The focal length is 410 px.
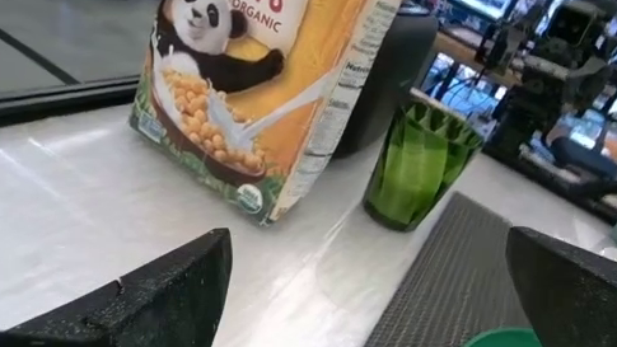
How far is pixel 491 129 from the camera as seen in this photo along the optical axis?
0.71 meters

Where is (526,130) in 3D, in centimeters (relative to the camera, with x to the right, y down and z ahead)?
(37.2, -7.4, 68.0)

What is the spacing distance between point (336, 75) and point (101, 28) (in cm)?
254.5

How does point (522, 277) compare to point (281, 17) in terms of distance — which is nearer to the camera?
point (522, 277)

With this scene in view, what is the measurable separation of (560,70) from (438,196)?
10.53 inches

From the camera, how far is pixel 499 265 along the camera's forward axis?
1.429ft

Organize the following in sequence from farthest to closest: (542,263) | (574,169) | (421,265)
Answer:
(574,169) → (421,265) → (542,263)

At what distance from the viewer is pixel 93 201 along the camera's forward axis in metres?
0.31

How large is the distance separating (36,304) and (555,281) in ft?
0.85

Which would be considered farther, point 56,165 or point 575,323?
point 56,165

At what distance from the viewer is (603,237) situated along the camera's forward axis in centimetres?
61.8

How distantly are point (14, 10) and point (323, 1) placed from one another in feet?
8.33

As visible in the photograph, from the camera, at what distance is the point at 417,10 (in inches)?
18.71

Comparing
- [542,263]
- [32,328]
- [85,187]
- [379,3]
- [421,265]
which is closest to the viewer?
[32,328]

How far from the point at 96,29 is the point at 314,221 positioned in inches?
96.23

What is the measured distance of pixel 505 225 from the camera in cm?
52.2

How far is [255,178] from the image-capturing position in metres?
0.34

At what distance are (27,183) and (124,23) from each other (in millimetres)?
2622

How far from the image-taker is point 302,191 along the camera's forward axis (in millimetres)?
347

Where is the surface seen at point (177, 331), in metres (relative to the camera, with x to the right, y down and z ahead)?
(-0.024, 0.029, 0.077)

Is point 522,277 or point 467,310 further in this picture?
point 467,310

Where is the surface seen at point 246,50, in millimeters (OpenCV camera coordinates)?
(-46, -92, 312)

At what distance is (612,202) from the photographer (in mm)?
685
